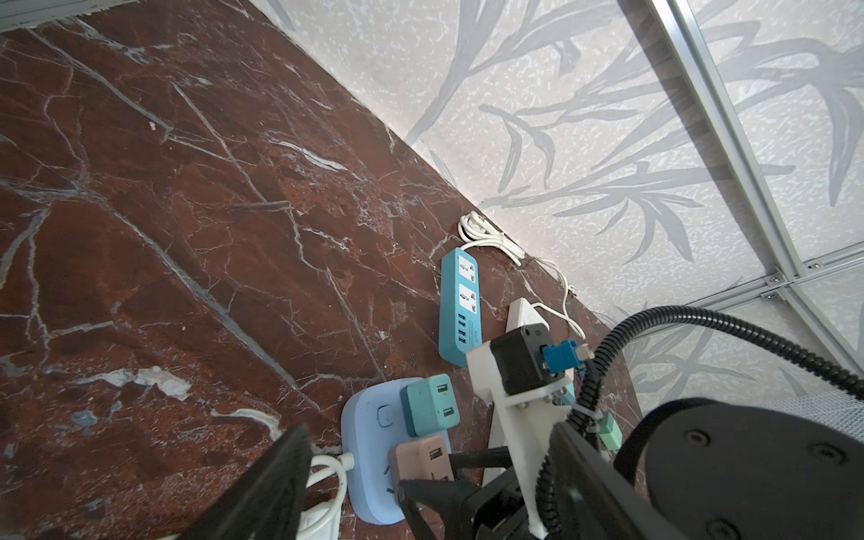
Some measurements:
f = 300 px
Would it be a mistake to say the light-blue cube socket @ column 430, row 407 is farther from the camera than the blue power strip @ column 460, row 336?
yes
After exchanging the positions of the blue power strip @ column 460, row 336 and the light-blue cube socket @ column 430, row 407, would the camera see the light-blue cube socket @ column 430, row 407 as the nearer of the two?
no
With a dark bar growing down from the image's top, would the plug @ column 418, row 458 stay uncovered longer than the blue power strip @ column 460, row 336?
yes
